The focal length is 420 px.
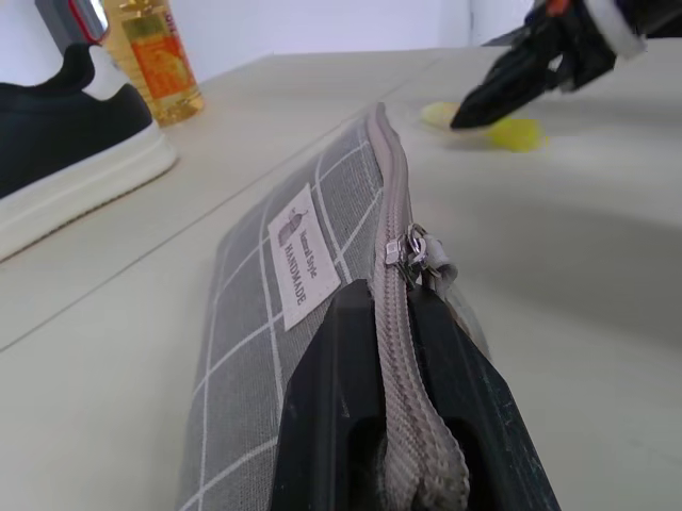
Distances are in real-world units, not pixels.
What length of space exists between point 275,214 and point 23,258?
8.98 inches

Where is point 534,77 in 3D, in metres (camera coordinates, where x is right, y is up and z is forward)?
(0.123, 0.115, 0.265)

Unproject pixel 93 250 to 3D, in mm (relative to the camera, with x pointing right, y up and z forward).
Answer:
(-169, 5, 286)

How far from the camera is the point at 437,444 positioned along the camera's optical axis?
56 millimetres

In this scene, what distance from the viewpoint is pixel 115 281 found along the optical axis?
25.0 cm

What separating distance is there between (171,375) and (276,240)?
0.075 meters

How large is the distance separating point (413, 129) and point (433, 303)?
0.310 metres

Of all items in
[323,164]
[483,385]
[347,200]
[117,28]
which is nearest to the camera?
[483,385]

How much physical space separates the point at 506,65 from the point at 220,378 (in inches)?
10.34

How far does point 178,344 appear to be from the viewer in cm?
19.4

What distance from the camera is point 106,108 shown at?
0.325m

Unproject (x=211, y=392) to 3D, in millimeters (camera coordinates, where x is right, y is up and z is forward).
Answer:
(-48, -50, 155)

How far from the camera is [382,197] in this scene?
11.0 centimetres

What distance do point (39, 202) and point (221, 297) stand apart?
0.206m

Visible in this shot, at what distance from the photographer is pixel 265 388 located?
0.434 feet

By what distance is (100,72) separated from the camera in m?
0.324

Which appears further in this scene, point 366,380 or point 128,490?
point 128,490

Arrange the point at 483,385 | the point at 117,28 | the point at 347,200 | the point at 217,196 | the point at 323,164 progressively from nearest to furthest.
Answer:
the point at 483,385 < the point at 347,200 < the point at 323,164 < the point at 217,196 < the point at 117,28

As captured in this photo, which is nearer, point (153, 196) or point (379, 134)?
point (379, 134)

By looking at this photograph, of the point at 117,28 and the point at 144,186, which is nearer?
the point at 144,186

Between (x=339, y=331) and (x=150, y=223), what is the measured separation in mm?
274

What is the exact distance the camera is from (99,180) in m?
0.332

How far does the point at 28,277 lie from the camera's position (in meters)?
0.272
